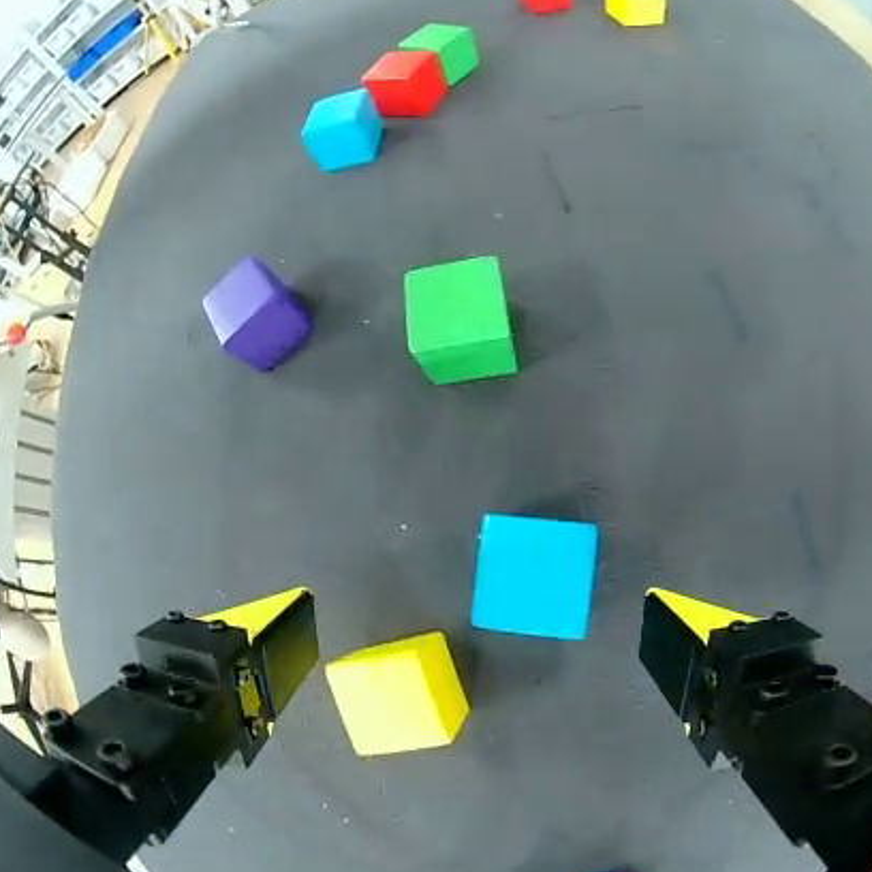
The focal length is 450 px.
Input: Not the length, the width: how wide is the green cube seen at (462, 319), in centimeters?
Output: 3.1 cm
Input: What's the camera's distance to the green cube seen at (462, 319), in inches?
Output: 5.1 in
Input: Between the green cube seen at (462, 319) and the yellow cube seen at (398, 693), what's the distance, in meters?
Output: 0.108 m
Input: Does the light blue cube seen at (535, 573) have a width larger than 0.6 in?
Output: yep
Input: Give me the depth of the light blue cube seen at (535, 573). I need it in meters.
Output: 0.111 m
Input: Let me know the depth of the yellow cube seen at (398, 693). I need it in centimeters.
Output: 10.7 cm
